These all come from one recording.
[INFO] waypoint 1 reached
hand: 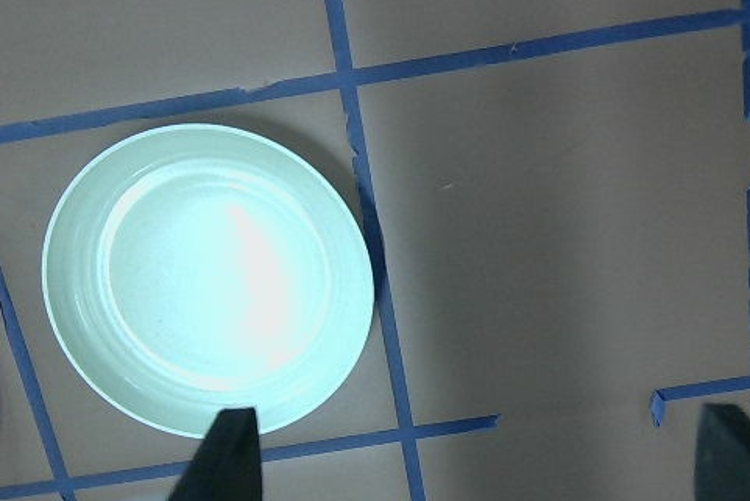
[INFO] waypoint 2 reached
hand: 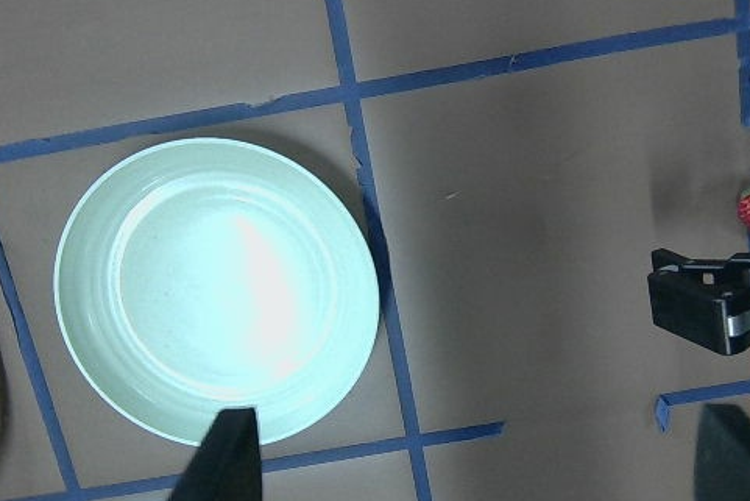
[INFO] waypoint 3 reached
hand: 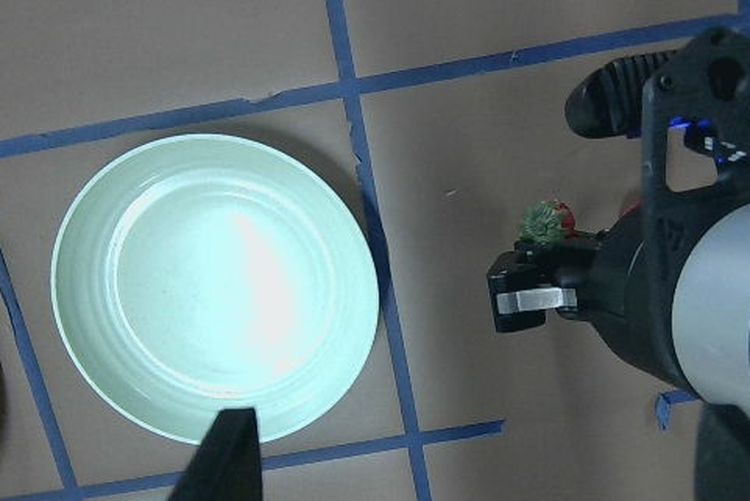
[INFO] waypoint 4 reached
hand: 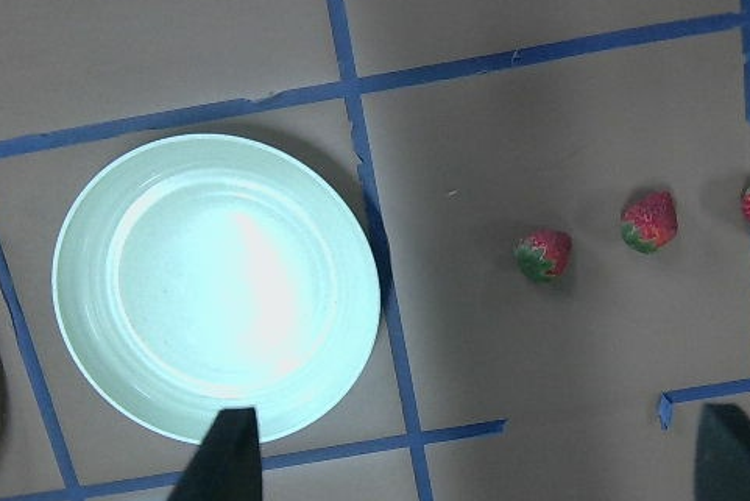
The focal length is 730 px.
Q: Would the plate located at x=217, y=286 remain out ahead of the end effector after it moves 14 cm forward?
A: yes
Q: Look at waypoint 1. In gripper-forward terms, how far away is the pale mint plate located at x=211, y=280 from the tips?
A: 29.1 cm
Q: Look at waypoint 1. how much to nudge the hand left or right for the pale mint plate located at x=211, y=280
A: 15.1 cm to the left
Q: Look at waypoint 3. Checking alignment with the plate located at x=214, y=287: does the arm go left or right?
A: left
